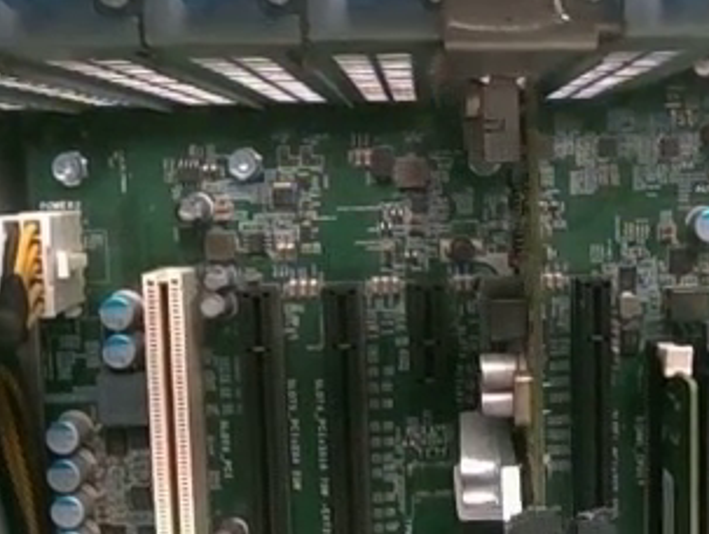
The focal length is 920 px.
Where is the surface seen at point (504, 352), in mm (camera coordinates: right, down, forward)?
(28, 16, 172)

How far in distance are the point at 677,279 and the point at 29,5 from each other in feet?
0.54

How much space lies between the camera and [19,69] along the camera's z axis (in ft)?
0.47

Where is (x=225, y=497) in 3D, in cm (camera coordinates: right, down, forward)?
(-3.1, 5.7, 23.8)

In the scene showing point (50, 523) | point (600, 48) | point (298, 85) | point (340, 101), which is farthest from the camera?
point (50, 523)

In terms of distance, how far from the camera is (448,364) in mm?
230

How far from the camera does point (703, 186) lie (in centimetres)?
22.2

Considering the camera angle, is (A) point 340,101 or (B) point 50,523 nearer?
(A) point 340,101

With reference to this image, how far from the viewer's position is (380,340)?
0.762 feet

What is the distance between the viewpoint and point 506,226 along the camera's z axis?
0.23 meters

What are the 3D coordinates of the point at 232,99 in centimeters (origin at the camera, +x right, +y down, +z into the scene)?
(-2.6, -3.6, 20.6)

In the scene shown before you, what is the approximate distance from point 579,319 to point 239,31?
0.13 meters

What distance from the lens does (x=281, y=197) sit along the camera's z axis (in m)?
0.23

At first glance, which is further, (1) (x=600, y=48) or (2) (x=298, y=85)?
(2) (x=298, y=85)

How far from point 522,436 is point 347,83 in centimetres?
7.4

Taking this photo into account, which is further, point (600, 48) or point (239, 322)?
point (239, 322)

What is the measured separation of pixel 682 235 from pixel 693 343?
2.8 centimetres

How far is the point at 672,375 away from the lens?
20.9 cm

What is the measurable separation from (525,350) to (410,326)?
60 millimetres

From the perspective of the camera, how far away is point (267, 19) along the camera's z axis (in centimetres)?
12.0

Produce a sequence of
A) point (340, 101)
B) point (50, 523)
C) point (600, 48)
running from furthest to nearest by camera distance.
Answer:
1. point (50, 523)
2. point (340, 101)
3. point (600, 48)

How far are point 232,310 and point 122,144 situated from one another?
0.05 meters

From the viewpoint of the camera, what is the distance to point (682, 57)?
0.447 feet
